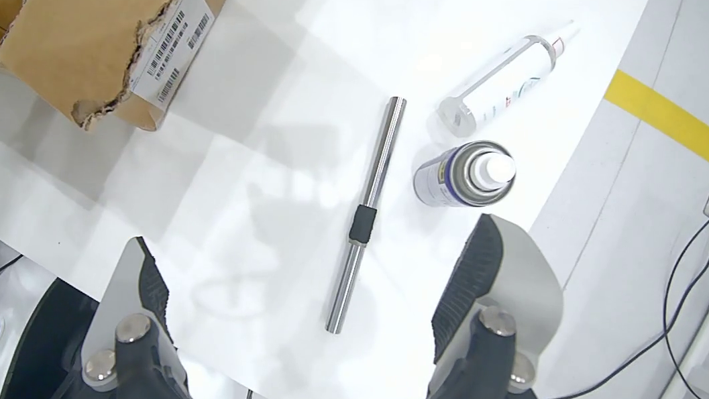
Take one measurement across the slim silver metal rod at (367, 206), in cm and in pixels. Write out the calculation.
True size ≈ 23.1 cm
Opposite edges: (331, 332), (399, 97)
Size in pixels = sqrt((399 - 331)^2 + (332 - 97)^2) = 245 px
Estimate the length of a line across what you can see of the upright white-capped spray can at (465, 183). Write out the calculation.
True size ≈ 4.2 cm
Opposite edges: (460, 145), (468, 206)
Size in pixels = sqrt((468 - 460)^2 + (206 - 145)^2) = 62 px
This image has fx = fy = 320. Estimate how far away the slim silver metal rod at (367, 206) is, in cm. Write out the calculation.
Depth = focal length * true size / size in pixels = 320 * 23.1 / 245 = 30.2 cm
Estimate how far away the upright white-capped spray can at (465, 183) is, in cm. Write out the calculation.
Depth = focal length * true size / size in pixels = 320 * 4.2 / 62 = 21.7 cm
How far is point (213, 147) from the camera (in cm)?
31.6
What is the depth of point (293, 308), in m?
0.321
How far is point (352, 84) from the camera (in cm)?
30.7
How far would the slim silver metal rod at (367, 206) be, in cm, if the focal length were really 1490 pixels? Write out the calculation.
Depth = focal length * true size / size in pixels = 1490 * 23.1 / 245 = 140.5 cm
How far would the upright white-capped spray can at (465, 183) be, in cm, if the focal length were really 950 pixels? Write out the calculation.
Depth = focal length * true size / size in pixels = 950 * 4.2 / 62 = 64.4 cm
